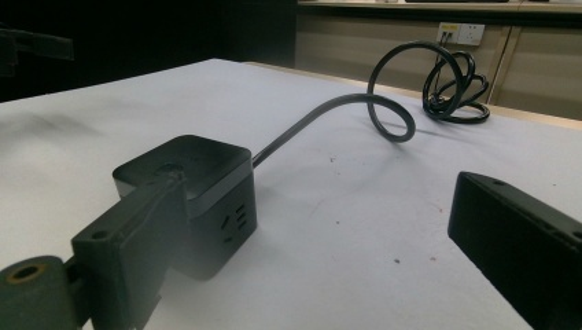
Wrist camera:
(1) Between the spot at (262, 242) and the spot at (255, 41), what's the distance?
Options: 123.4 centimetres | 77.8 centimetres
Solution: 123.4 centimetres
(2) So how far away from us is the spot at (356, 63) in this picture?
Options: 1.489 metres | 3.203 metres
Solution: 1.489 metres
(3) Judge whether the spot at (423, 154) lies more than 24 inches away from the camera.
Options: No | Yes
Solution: No
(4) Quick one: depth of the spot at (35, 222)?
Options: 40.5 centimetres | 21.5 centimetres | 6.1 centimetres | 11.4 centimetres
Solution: 21.5 centimetres
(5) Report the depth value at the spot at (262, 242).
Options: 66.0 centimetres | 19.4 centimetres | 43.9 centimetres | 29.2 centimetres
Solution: 19.4 centimetres
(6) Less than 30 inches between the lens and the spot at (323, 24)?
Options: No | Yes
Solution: No
